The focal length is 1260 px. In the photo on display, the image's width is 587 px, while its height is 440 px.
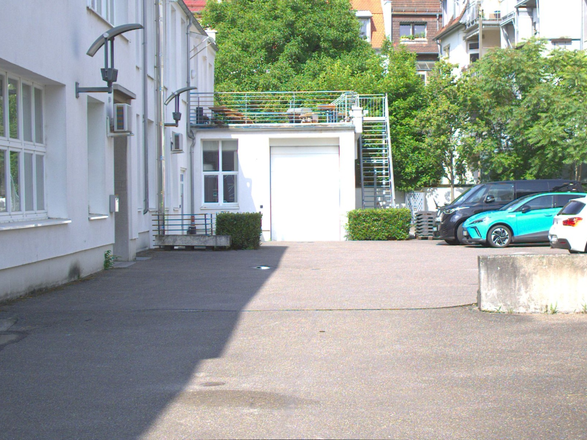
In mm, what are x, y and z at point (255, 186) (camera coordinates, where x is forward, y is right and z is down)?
(44109, -1326, -1175)

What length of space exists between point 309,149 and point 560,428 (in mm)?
37110

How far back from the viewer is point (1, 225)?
1559 cm

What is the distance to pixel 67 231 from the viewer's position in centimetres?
1937

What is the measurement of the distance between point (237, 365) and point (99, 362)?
1302 mm

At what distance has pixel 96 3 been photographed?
21.9 metres

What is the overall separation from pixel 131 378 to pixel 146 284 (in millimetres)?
9307

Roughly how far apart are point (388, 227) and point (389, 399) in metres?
33.1

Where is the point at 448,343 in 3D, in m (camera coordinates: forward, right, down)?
(12.19, 1.51, 1.19)

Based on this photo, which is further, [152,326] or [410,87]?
[410,87]

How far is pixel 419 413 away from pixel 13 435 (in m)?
2.69

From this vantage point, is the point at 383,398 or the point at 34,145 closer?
the point at 383,398

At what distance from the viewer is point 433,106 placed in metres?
55.4

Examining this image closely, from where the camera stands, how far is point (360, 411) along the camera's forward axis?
858cm

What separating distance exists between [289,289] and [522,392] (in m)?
9.69

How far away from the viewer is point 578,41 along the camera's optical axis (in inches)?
2280

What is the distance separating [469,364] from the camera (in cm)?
1086

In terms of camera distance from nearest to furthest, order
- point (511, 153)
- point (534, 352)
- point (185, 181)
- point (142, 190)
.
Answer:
point (534, 352) → point (142, 190) → point (185, 181) → point (511, 153)

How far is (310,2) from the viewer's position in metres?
74.3

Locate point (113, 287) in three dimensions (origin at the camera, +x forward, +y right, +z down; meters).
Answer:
(19.02, -2.73, 1.02)

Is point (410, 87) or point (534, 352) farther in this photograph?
point (410, 87)

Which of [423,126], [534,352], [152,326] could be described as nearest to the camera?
[534,352]

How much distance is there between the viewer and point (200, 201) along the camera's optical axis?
44.2 m
